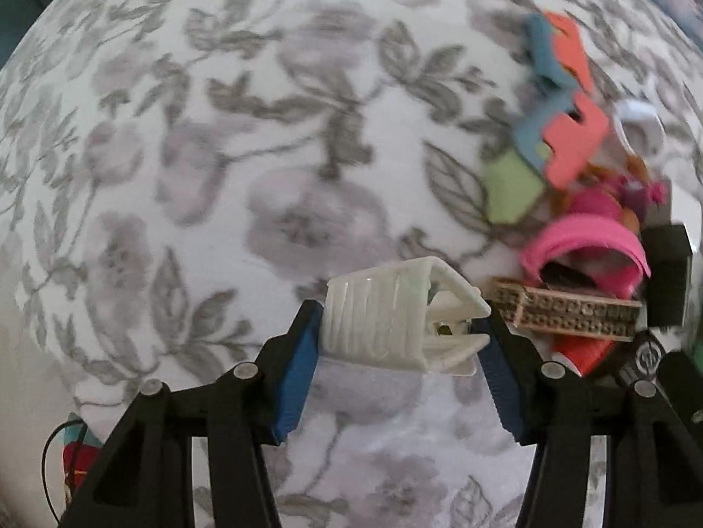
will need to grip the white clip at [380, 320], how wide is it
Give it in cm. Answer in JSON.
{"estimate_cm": 3.0}
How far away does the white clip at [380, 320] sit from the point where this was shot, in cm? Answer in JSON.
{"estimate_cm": 8.9}
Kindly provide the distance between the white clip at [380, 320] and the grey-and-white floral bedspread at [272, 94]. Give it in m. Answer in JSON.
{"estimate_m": 0.145}
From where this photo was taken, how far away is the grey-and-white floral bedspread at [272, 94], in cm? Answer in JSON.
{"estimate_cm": 17.1}
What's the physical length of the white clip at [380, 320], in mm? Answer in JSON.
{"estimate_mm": 49}
